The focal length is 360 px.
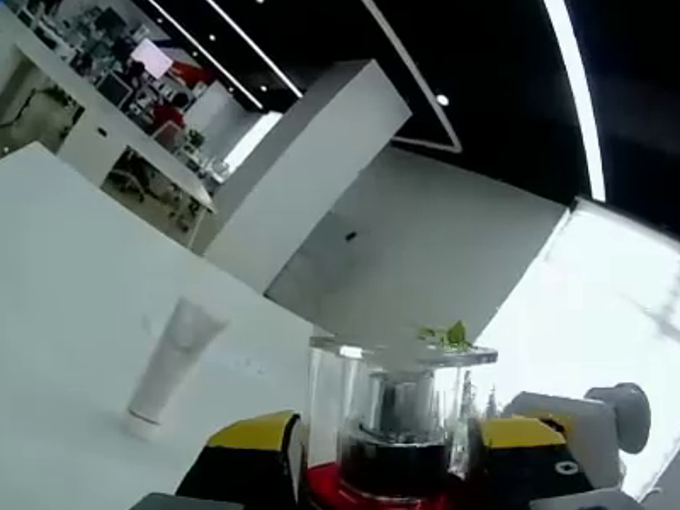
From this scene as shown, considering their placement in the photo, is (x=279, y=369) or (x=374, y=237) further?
(x=374, y=237)

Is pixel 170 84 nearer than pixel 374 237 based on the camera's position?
No

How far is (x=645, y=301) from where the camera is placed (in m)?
1.827

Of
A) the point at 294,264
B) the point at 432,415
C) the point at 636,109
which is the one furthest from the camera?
the point at 294,264

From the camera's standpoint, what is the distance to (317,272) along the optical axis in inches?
145.58

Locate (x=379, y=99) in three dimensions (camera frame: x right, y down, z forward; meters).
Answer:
(0.319, -1.323, 2.842)

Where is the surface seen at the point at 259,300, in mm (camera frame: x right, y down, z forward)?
(-283, 156, 1226)

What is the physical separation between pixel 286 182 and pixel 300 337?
186.1cm

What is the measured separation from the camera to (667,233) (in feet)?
6.175

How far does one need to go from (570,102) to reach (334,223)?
8.707 ft

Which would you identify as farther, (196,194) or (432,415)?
(196,194)

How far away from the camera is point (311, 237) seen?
13.114 feet

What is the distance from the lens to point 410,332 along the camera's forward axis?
283.3 centimetres

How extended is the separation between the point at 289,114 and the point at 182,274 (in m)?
2.460

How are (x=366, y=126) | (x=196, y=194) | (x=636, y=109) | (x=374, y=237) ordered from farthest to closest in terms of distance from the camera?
(x=374, y=237) > (x=366, y=126) > (x=196, y=194) > (x=636, y=109)

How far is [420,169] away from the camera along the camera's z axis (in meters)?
3.636

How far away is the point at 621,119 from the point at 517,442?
2529mm

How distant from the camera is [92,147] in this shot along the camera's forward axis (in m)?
1.782

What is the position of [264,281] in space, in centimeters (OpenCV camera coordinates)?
(-66.5, 23.1, 310.2)

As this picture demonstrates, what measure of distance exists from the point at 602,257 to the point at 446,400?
9.385 ft

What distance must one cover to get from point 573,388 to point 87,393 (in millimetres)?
2542

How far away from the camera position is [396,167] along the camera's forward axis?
12.545 feet

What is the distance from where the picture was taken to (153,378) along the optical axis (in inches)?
13.14
